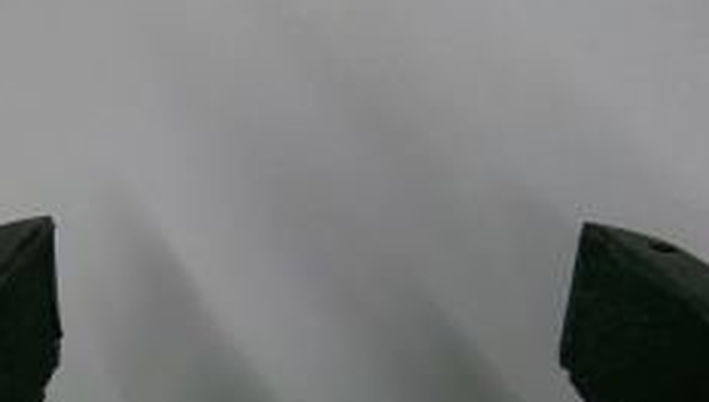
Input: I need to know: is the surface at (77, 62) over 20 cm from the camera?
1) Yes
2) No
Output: 2
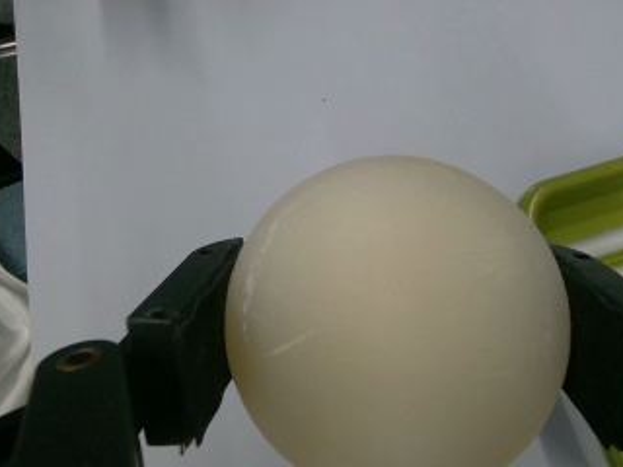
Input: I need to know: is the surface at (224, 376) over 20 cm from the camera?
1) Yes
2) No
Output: 2
